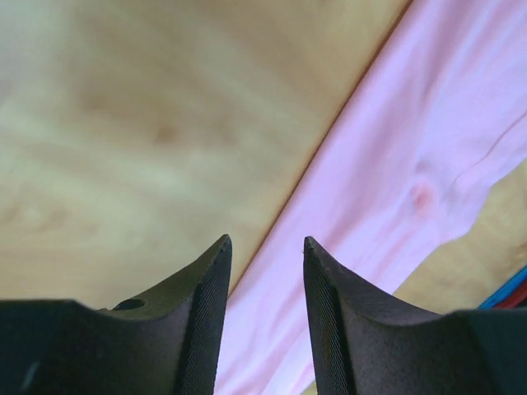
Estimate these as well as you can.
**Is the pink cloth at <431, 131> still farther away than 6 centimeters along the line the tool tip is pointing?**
Yes.

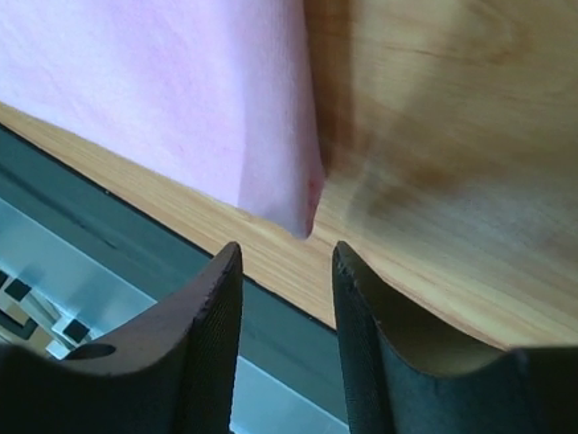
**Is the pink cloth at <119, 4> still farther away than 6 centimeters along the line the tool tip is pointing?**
No.

